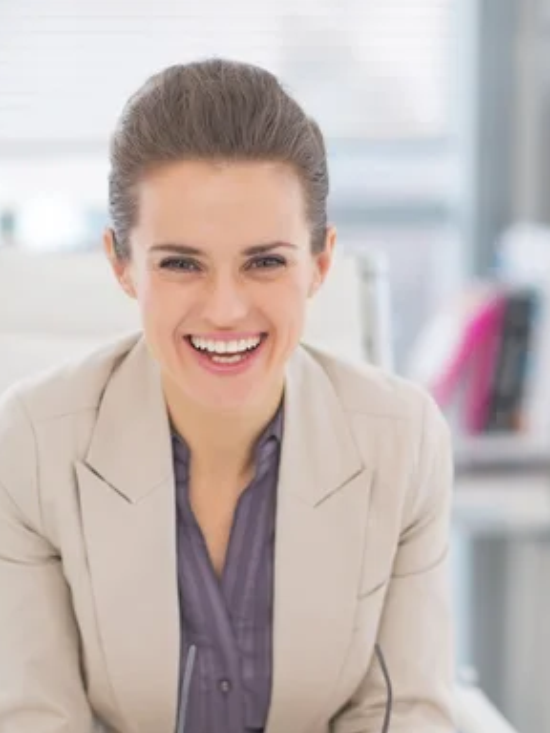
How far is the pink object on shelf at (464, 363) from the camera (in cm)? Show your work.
Opposite edges: (499, 293), (471, 434)
Actual size: about 24.7 cm
Size in pixels = sqrt((499 - 471)^2 + (434 - 293)^2) = 144 px
Focal length: about 1610 px
Distance from the camera = focal length * actual size / size in pixels = 1610 * 24.7 / 144 = 276.2 cm
